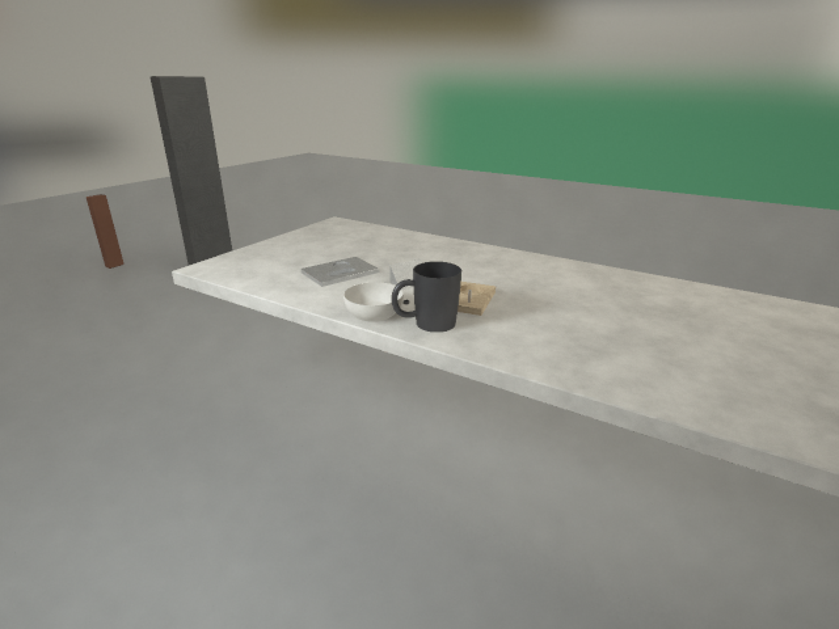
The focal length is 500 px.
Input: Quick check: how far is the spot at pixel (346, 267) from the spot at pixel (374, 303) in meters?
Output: 0.174
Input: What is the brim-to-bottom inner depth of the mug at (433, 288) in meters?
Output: 0.089
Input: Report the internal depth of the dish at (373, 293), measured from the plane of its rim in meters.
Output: 0.032
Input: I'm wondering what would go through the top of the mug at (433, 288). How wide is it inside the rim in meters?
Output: 0.071
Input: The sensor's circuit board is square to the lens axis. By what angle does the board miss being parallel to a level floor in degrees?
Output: 64
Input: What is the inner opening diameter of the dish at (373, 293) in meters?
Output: 0.095
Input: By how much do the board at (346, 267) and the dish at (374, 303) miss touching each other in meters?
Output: 0.107
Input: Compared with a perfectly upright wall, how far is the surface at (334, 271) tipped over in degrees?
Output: 85
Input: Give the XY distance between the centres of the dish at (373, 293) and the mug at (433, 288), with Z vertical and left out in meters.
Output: 0.109
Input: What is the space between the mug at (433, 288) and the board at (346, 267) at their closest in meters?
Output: 0.211
